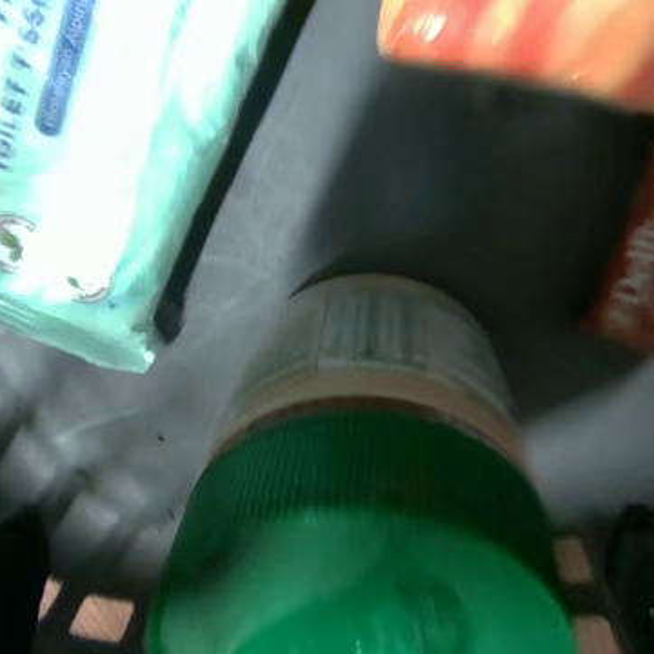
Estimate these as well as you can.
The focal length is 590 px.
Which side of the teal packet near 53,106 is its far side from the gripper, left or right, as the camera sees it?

Left.

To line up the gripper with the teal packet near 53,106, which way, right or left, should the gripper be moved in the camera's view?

Left.

